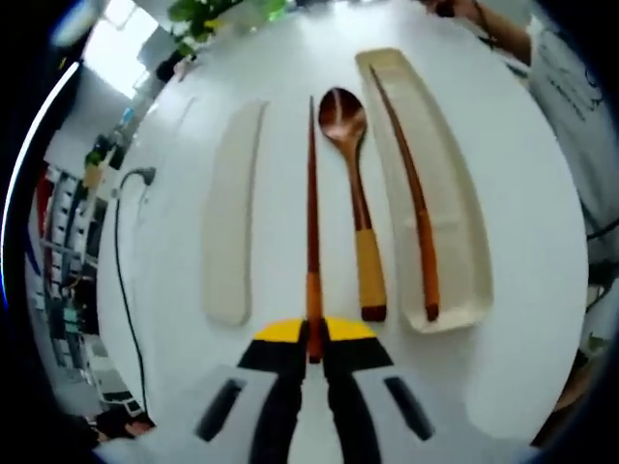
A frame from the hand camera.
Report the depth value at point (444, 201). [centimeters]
It's about 11.0 cm away.

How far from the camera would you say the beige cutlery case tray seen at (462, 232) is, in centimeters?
Close to 10.2 cm.

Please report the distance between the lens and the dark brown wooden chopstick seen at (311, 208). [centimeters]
The camera is 14.5 cm from the dark brown wooden chopstick seen at (311, 208).

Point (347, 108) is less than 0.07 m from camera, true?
Nope

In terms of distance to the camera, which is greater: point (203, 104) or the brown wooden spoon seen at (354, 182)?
It would be point (203, 104).

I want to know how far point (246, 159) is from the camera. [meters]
0.183 m or so.

